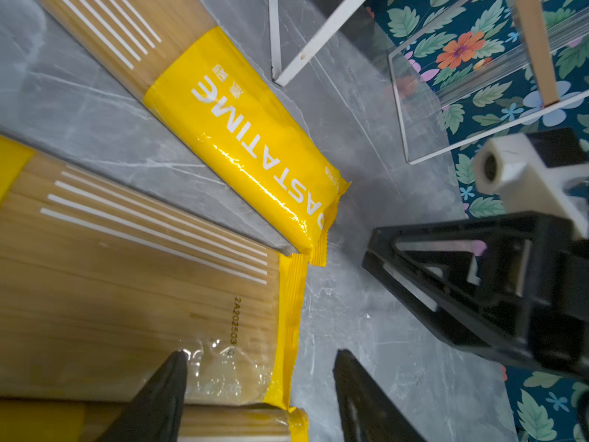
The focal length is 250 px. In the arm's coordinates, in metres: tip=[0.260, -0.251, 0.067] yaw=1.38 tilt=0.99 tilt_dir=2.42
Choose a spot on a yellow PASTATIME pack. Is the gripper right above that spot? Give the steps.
Yellow PASTATIME pack: pixel (210, 97)
Going straight down, the gripper lands at: (219, 356)
Offset right in the image ≈ -0.018 m
Offset up in the image ≈ 0.133 m
Image right, in the arm's axes = (cos(yaw), sin(yaw)) = (cos(1.38), sin(1.38)) = (0.190, 0.982)
Image up, in the arm's axes = (-sin(yaw), cos(yaw)) = (-0.982, 0.190)
Move = offset right * image right + offset up * image up = -0.018 * (0.190, 0.982) + 0.133 * (-0.982, 0.190) = (-0.134, 0.008) m
Target = tip + move = (0.260, -0.251) + (-0.134, 0.008) = (0.126, -0.243) m
Length of the move = sqrt((-0.134)^2 + 0.008^2) = 0.134 m
Lined up (within 0.02 m)? 0.134 >= 0.02, so no
